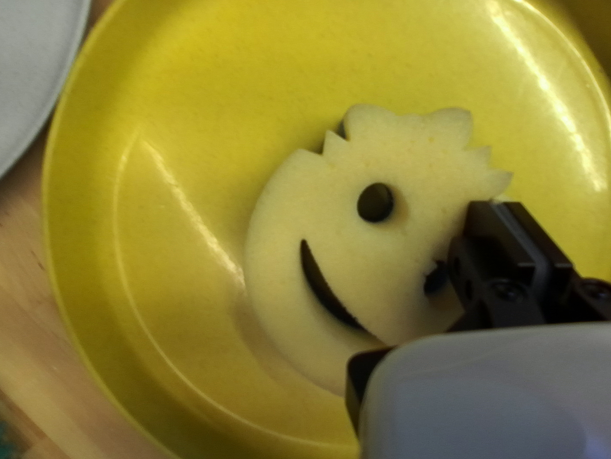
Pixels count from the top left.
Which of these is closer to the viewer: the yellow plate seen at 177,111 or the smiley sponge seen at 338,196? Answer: The smiley sponge
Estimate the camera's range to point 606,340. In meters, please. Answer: 0.076 meters
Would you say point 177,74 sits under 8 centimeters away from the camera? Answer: Nope
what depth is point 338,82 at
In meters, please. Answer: 0.182 meters
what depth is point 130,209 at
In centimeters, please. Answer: 19.1 centimeters
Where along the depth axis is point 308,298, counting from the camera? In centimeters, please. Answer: 16.0 centimeters
